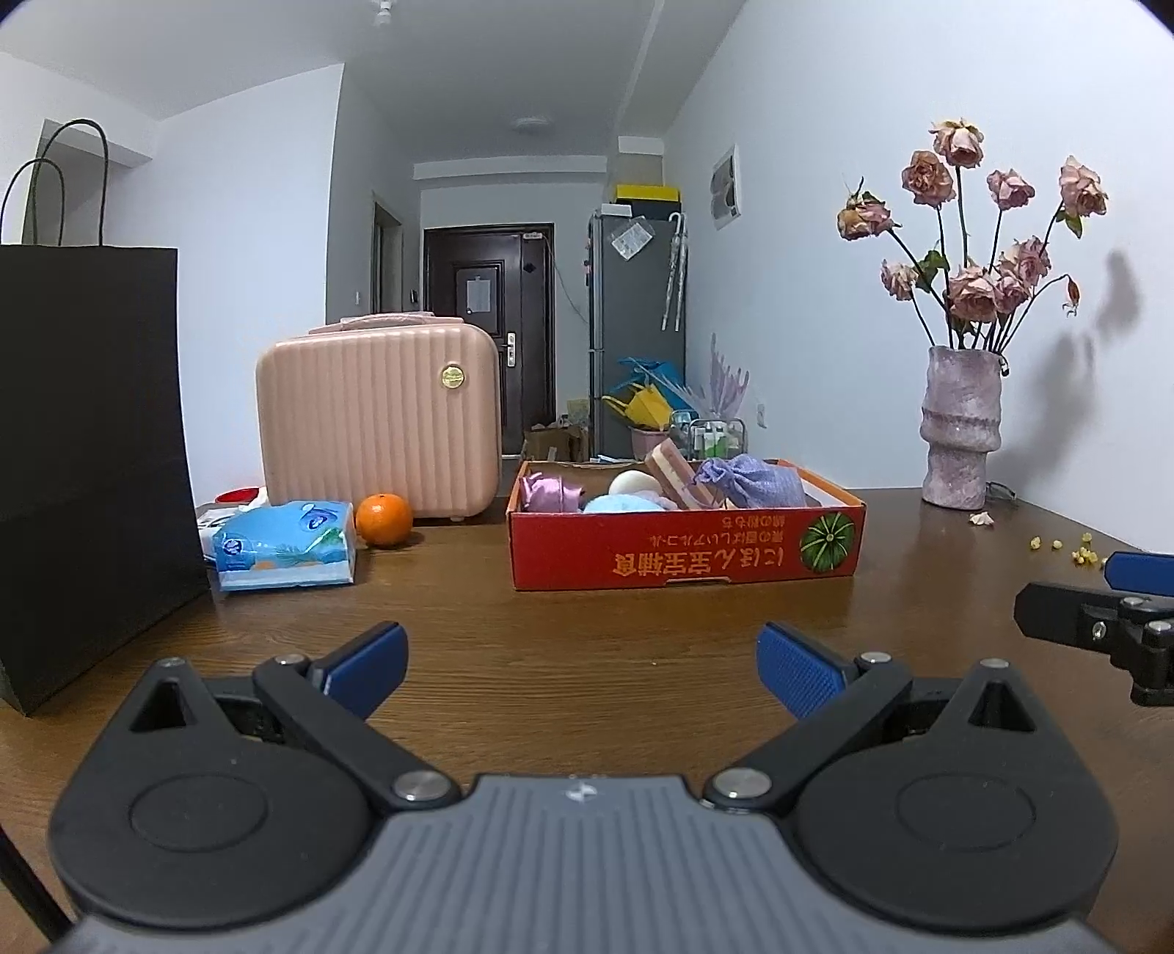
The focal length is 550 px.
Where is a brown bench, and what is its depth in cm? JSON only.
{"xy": [624, 645], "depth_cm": 37.9}
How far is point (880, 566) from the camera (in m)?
0.499
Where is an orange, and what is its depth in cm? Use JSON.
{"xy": [381, 519], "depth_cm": 55.6}
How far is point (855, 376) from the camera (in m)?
1.351
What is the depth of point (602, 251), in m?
2.984
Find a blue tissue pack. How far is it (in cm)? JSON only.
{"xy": [282, 545], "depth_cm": 43.8}
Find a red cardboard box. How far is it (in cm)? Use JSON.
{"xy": [686, 560], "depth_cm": 46.4}
